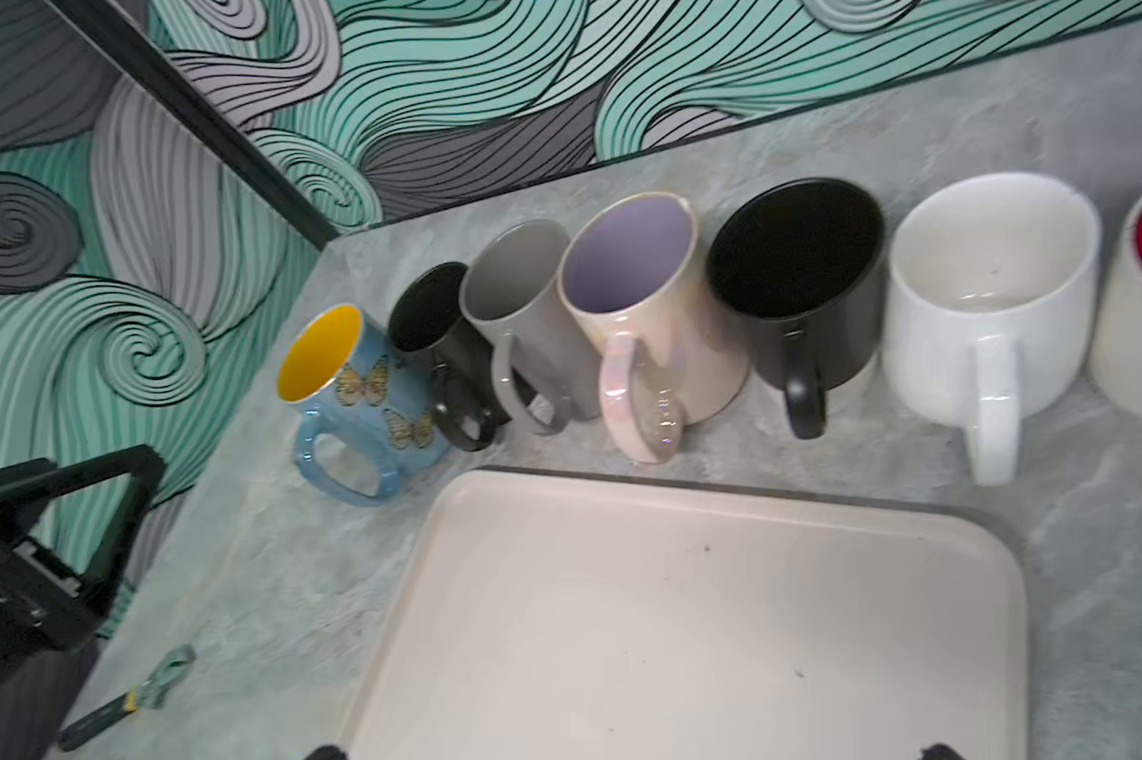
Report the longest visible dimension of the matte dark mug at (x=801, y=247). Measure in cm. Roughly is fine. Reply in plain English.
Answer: I'd put the matte dark mug at (x=801, y=247) at 11 cm.
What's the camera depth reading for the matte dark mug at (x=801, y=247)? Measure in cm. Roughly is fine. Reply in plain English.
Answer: 32 cm, roughly.
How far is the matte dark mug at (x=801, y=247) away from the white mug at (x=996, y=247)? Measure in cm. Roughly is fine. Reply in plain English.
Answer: ~10 cm
